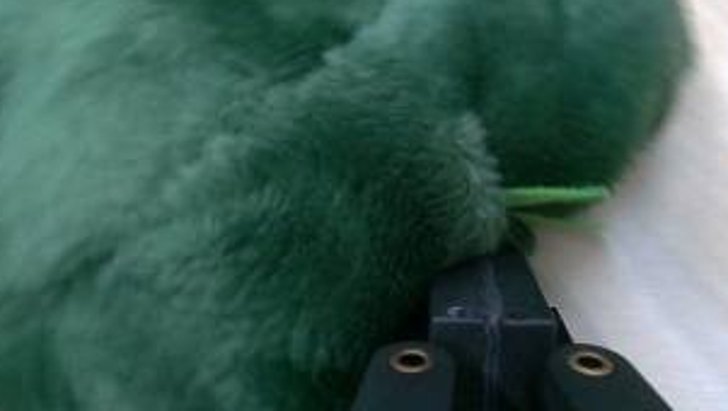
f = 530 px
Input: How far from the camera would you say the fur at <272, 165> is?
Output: 77 mm
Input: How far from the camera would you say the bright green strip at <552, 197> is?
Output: 89 mm
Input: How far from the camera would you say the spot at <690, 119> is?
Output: 129 mm
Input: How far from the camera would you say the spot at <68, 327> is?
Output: 82 mm
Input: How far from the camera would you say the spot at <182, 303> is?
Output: 78 mm
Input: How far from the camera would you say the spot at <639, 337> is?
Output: 107 mm
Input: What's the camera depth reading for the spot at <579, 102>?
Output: 87 mm
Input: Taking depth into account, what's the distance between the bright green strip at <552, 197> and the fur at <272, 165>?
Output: 47 mm
